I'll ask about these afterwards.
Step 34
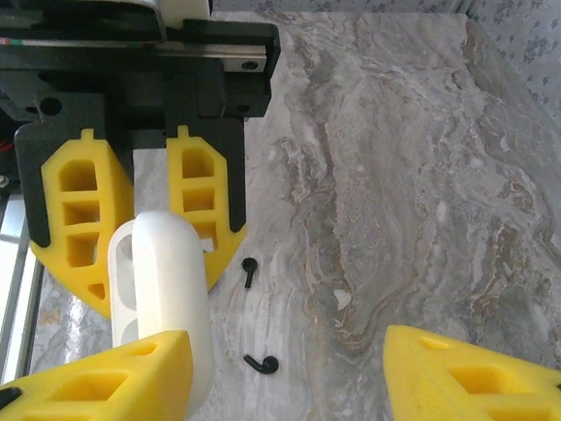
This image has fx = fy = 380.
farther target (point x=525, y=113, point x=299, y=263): point x=525, y=113
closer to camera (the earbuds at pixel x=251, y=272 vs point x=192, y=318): point x=192, y=318
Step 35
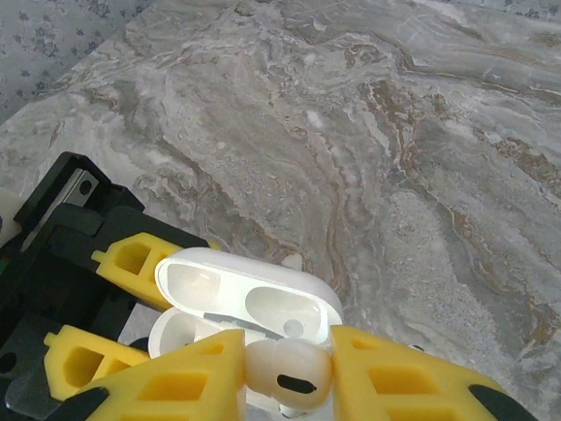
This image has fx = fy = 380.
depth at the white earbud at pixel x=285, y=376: 83 mm
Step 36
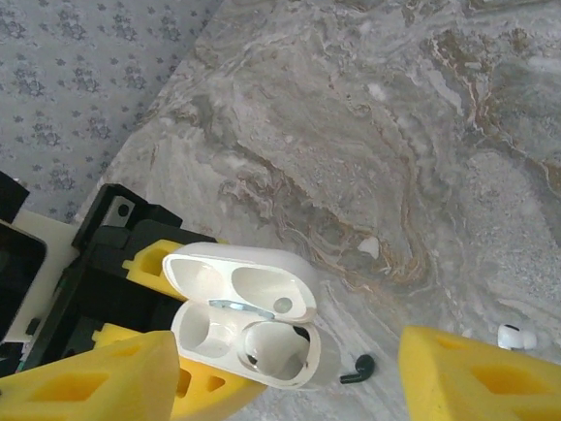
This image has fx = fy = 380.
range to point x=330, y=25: 506 mm
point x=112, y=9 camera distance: 643 mm
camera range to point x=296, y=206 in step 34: 448 mm
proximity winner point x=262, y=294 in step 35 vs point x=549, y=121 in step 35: point x=262, y=294 in step 35
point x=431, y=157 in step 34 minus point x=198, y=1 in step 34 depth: 391 mm
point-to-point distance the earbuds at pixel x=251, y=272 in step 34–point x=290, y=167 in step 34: 153 mm
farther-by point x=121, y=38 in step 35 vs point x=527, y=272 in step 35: 333 mm
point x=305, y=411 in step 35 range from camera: 87 mm
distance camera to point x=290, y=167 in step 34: 478 mm
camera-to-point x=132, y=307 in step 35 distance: 176 mm
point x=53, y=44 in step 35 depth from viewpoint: 631 mm
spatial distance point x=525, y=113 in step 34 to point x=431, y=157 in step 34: 217 mm
